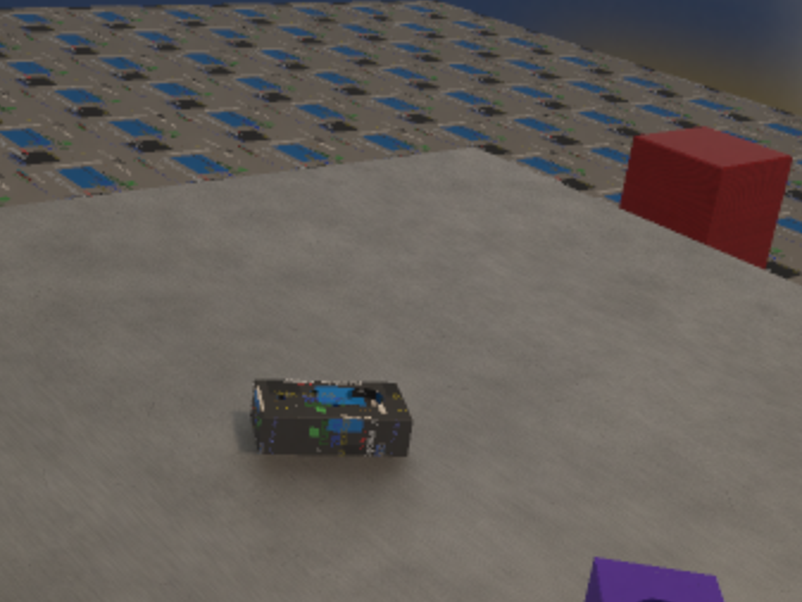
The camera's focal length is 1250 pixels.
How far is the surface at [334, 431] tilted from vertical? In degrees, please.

1

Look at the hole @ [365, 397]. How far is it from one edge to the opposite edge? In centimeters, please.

2.2

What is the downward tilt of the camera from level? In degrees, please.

23

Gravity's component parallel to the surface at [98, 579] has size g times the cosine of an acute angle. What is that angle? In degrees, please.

90

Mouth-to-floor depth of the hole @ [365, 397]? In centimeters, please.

0.6

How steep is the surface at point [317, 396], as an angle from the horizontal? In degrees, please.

0

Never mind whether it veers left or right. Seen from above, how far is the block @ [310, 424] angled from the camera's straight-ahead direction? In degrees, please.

74

